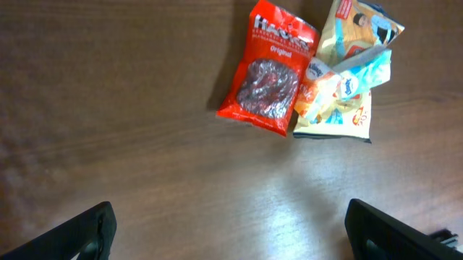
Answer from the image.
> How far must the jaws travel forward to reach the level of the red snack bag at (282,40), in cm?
26.3
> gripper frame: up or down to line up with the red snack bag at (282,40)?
up
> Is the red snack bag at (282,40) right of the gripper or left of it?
right
